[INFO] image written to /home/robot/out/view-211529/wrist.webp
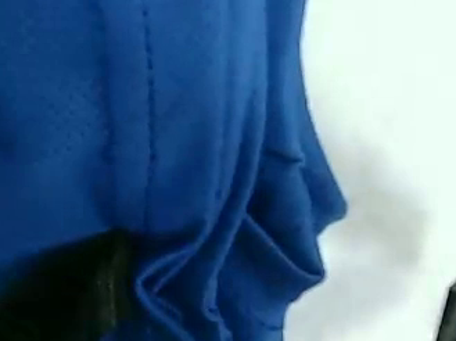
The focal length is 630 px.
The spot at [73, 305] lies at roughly 102 mm from the camera.
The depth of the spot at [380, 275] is 123 mm.
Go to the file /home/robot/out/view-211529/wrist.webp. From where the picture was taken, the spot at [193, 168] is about 101 mm away.
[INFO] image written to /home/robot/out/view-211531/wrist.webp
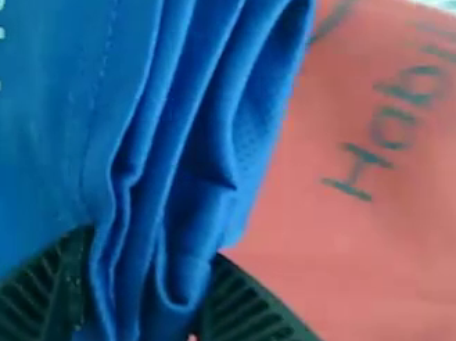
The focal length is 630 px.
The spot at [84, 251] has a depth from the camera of 119 mm.
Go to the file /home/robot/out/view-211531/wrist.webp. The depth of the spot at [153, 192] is 122 mm.
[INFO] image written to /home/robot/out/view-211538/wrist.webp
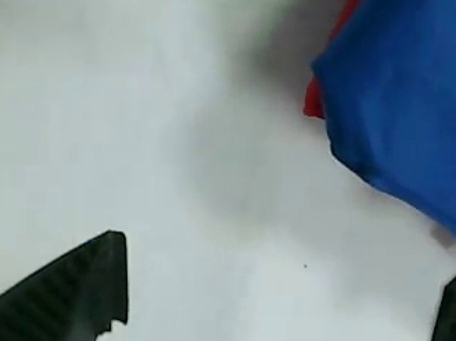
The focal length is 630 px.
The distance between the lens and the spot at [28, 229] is 230 mm.
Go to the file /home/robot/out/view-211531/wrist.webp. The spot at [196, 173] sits 137 mm from the camera.
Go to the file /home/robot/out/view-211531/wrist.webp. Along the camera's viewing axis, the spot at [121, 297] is 123 mm out.
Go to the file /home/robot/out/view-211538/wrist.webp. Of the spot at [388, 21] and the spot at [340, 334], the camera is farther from the spot at [340, 334].
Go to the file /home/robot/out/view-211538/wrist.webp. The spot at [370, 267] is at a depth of 257 mm.
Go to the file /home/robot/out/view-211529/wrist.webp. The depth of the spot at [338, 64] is 101 mm.
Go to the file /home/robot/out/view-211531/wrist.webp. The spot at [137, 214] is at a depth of 123 mm.
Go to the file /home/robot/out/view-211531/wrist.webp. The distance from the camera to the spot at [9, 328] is 98 mm.
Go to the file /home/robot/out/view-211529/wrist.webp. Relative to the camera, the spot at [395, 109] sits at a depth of 106 mm.
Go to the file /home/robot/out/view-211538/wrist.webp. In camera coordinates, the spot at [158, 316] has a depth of 246 mm.
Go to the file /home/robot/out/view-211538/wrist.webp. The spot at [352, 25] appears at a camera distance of 189 mm.
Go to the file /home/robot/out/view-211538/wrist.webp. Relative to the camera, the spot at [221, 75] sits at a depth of 231 mm.
